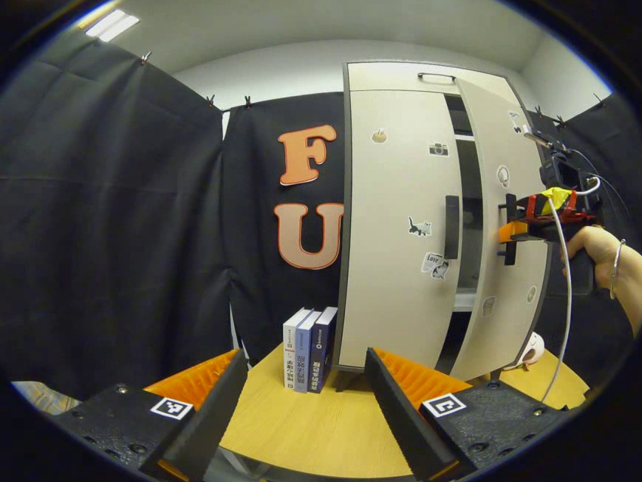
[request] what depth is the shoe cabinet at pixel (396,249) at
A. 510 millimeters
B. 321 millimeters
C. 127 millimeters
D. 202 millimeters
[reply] A
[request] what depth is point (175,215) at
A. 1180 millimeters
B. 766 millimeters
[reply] B
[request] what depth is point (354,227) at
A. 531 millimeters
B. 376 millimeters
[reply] A
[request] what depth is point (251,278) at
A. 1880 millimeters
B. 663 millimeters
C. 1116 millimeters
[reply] C
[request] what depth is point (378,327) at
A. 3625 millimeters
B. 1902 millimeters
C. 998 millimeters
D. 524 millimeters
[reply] D
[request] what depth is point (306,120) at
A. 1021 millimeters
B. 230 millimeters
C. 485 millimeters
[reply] A
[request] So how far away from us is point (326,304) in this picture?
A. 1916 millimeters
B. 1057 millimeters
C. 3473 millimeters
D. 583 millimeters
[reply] B
